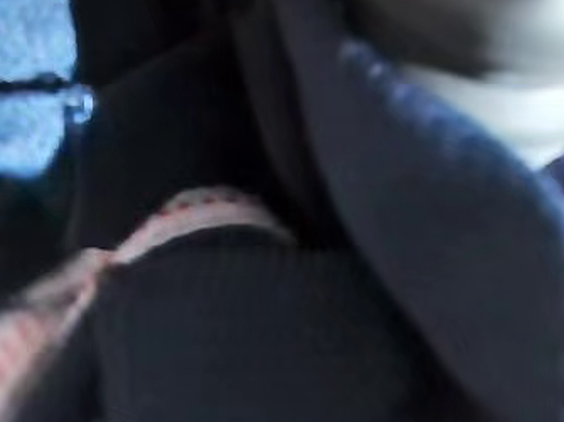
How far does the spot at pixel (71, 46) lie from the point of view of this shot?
66 millimeters
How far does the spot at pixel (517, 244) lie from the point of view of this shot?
57 millimeters
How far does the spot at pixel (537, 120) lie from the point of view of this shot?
66 millimeters
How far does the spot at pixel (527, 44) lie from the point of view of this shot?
57 millimeters
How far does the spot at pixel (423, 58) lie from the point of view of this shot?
61 millimeters
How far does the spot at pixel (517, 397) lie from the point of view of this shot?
54 millimeters
